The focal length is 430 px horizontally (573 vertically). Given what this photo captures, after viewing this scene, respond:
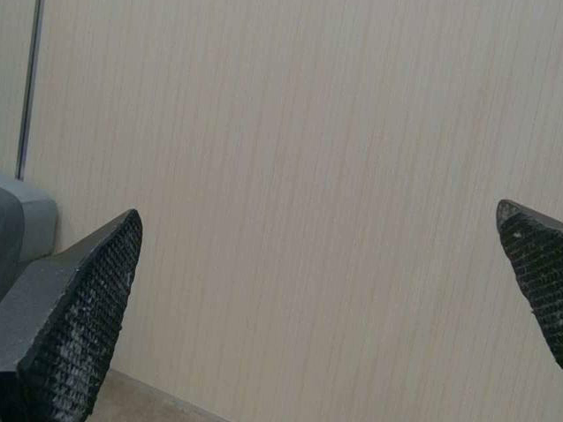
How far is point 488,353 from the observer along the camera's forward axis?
866mm

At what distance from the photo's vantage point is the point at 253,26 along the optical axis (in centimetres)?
91.8

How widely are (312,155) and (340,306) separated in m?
0.250

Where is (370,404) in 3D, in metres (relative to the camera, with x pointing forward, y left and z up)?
(0.922, -0.193, -0.314)

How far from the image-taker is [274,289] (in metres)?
0.950

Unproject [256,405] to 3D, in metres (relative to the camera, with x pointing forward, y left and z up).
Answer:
(0.978, 0.055, -0.333)

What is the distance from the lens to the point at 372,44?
871 mm

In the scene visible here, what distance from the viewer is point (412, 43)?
2.806 feet

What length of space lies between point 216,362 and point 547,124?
78.6 centimetres

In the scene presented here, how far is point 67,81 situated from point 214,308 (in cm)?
53.4

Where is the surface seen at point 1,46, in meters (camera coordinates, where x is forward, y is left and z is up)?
(1.035, 0.677, 0.299)

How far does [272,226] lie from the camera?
94.0 cm

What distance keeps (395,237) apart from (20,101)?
0.915m

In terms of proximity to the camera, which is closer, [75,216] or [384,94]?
[384,94]

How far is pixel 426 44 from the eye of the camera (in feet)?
2.788

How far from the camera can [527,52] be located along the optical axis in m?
0.813

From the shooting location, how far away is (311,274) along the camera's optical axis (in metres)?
0.929

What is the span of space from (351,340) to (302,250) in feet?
0.585

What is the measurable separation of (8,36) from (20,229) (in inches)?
14.80
